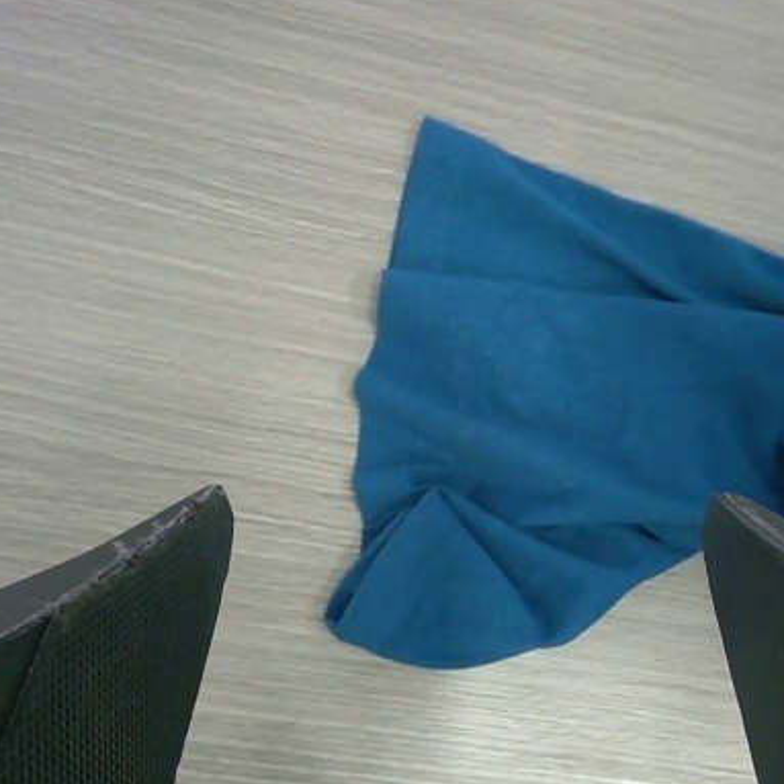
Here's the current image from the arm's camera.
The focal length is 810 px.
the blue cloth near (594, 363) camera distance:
0.409 m
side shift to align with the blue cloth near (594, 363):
0.057 m to the right
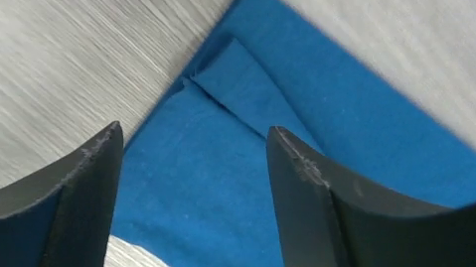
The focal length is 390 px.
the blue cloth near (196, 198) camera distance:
0.278 m
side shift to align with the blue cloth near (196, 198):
0.004 m to the left
